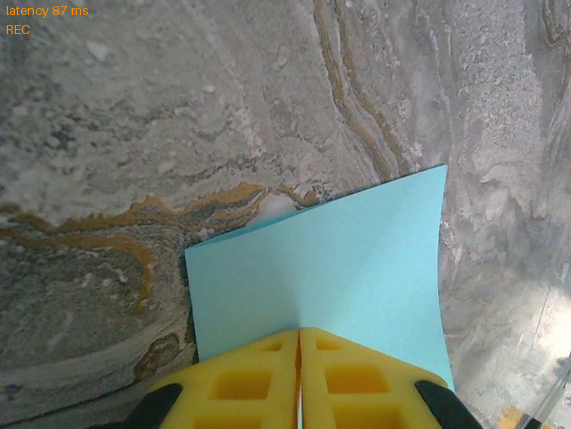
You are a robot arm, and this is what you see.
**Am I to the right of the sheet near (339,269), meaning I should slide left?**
no

